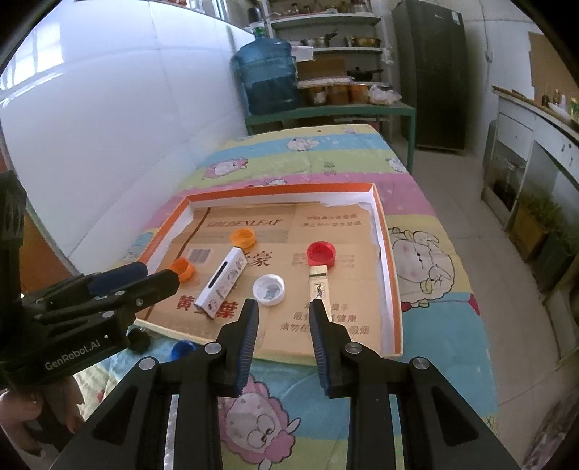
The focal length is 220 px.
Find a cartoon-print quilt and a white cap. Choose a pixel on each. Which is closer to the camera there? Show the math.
Cartoon-print quilt: pixel (282, 423), depth ~ 13.1 cm
White cap: pixel (268, 287), depth ~ 21.8 cm
Comparison: 13.1 < 21.8
Closer to the camera: cartoon-print quilt
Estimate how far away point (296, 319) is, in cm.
19.6
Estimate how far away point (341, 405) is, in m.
0.134
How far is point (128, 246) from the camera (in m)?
0.349
